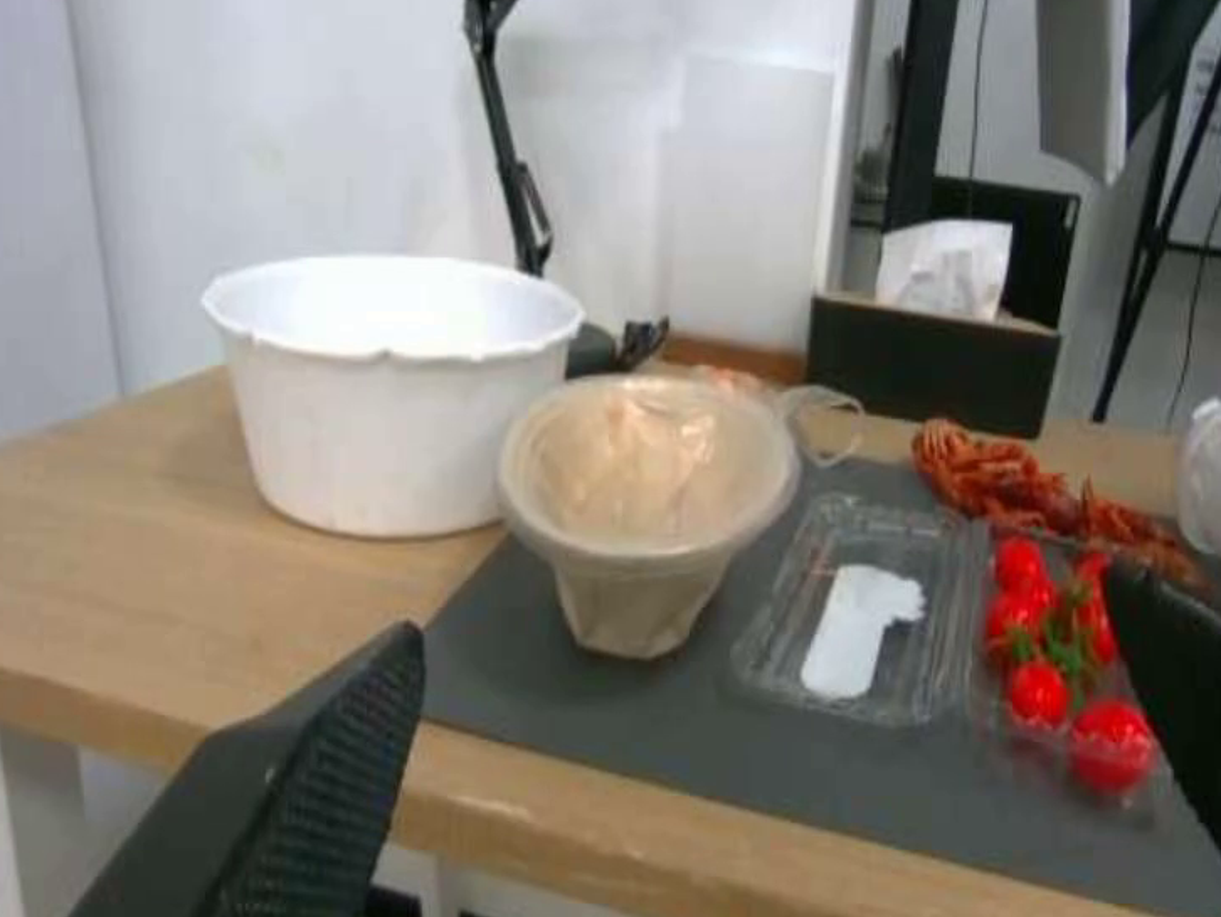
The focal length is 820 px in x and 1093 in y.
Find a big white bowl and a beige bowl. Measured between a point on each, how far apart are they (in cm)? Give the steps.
Big white bowl: pixel (384, 374), depth ≈ 44.4 cm
Beige bowl: pixel (636, 478), depth ≈ 49.7 cm
Gap across the image ≈ 13.9 cm
Depth gap = 49.7 - 44.4 = 5.3 cm
Straight-line distance = √(gap across the image² + depth gap²) = √(13.9² + 5.3²) = 14.9 cm
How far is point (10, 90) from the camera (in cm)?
87.6
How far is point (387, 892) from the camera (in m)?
1.279
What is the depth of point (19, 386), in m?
0.924
